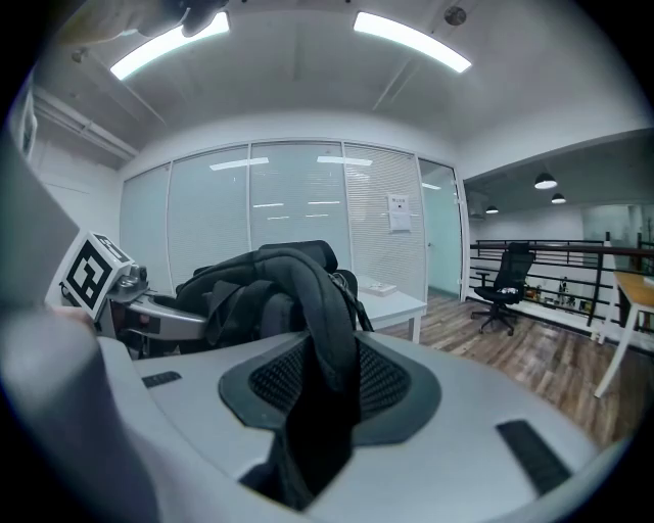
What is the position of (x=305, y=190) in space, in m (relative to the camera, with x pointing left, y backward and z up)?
(0.277, -1.563, 0.723)

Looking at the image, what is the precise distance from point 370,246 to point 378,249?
0.11 metres

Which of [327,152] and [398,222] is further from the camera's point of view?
[398,222]

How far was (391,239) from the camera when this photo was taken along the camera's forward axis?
5.819ft

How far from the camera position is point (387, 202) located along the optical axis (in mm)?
1739

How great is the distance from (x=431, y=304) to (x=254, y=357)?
2.81 m

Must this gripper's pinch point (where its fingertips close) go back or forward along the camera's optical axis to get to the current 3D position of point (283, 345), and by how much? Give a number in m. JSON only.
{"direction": "back", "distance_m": 0.029}

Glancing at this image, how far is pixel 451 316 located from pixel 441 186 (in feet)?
6.33

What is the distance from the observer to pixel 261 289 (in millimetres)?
128

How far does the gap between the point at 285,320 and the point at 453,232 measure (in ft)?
9.04

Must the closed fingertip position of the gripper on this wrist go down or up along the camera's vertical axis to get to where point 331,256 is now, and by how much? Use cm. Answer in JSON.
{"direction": "up", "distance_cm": 5.6}

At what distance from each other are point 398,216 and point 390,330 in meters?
1.40

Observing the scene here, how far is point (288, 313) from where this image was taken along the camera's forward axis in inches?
4.30

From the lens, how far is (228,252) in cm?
144.4

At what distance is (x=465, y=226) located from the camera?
200.1 cm

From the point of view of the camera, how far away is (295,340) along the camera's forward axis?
0.284ft

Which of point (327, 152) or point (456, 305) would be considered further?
point (456, 305)

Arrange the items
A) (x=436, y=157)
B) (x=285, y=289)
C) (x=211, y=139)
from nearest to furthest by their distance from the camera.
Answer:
(x=285, y=289), (x=211, y=139), (x=436, y=157)

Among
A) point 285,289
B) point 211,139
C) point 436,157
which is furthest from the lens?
point 436,157

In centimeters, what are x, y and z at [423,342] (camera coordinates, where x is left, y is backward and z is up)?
(-99.3, -137.9, -91.3)

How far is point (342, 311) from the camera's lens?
0.09m

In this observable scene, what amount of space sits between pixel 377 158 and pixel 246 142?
62.18 inches

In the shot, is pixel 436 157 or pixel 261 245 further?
pixel 436 157

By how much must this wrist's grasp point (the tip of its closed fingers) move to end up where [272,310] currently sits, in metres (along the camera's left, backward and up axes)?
(0.040, -0.009, 0.011)

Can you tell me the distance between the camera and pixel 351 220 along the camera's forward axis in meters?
1.67

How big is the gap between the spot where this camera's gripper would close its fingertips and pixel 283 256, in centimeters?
6.2

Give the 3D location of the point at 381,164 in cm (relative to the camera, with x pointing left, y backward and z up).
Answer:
(-63.5, -170.3, 116.1)
